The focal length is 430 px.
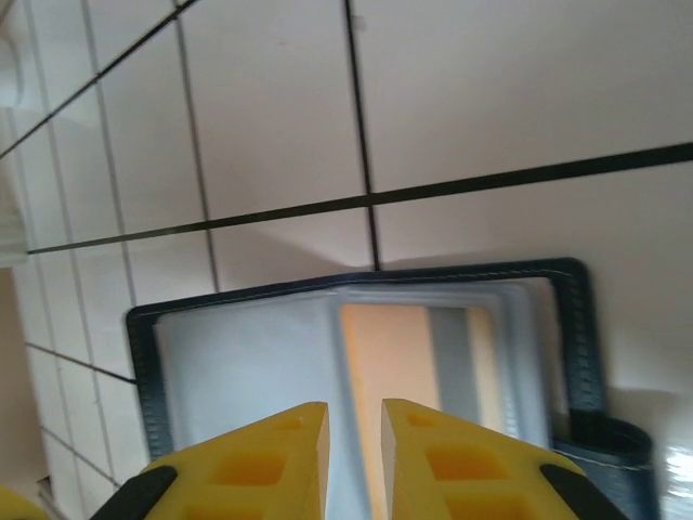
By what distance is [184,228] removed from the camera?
0.223 metres

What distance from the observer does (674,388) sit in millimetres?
96

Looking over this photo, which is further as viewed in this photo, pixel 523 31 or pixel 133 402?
pixel 133 402

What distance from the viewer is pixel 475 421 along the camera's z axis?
0.394 feet

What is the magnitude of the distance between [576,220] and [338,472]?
0.392 feet

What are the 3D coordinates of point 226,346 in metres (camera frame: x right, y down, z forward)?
(-0.050, 0.034, 0.178)

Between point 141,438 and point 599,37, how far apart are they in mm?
342

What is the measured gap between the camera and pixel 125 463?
0.333m

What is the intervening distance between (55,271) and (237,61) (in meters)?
0.302

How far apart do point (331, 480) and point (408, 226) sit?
0.327 ft

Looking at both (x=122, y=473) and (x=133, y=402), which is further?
(x=122, y=473)

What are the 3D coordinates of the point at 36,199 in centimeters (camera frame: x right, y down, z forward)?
(-27.7, -5.8, 37.8)

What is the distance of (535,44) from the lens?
4.10 inches

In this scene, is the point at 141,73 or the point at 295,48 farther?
the point at 141,73

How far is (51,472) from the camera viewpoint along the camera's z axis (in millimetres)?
504

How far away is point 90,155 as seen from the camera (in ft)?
0.943

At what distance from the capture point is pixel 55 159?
33.2cm

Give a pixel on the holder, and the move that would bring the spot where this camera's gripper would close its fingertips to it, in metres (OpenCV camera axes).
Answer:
[249, 358], offset (-0.043, 0.005, 0.086)
